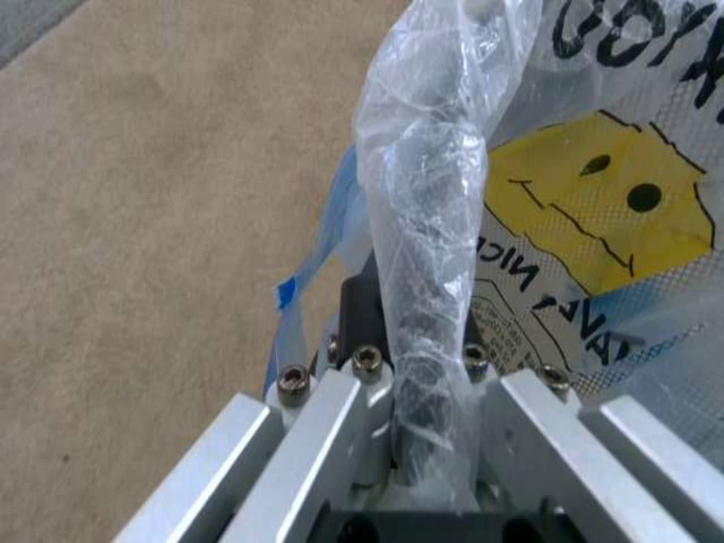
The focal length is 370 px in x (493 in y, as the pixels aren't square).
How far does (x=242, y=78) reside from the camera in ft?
2.039

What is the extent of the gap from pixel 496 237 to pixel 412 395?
162mm

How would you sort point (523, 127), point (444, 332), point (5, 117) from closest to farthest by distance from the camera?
point (444, 332), point (523, 127), point (5, 117)

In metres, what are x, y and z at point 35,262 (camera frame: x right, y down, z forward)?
(-0.403, -0.010, 0.442)

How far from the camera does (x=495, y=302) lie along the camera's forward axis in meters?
0.271

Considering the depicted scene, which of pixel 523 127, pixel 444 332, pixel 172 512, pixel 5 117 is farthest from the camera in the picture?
pixel 5 117

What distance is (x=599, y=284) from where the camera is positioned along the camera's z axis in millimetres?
220

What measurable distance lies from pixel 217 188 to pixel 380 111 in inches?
18.92

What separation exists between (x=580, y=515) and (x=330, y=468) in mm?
46

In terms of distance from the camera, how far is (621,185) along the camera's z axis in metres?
0.186

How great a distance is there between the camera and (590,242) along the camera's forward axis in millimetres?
211

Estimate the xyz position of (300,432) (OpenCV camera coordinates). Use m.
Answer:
(-0.013, 0.025, 0.076)

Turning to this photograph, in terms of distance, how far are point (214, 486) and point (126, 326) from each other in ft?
1.458

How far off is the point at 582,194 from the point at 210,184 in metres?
0.479

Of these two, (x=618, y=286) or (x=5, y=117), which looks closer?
(x=618, y=286)

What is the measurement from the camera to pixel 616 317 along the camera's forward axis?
0.219 meters

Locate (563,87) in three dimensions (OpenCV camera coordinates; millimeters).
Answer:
(85, -60, 156)

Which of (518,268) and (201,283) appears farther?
(201,283)

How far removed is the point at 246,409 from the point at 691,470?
88mm

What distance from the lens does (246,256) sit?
19.42 inches

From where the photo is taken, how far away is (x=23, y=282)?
1.410ft

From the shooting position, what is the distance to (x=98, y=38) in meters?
0.602

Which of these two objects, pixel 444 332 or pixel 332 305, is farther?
pixel 332 305
